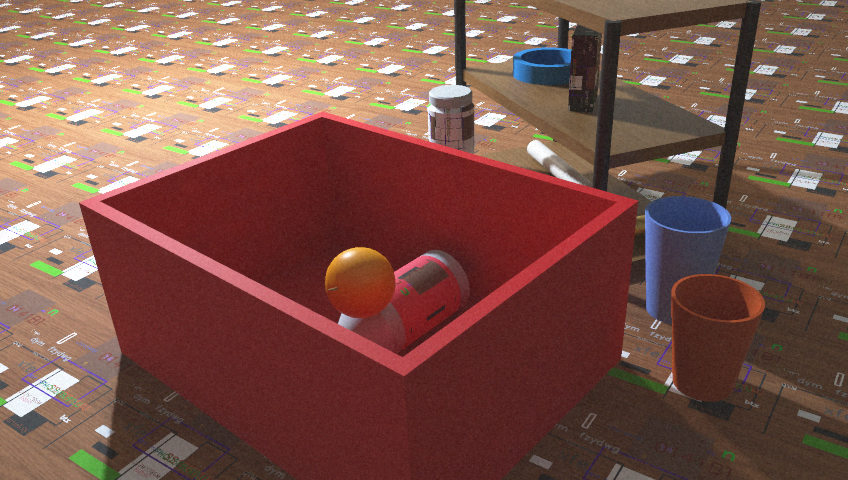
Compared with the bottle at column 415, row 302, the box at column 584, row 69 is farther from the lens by 15.0 centimeters.
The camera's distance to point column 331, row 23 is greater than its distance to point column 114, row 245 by 134.7 centimeters.
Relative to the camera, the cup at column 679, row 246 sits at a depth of 72.9 centimeters.
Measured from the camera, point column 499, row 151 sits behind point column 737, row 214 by 17.7 centimeters.
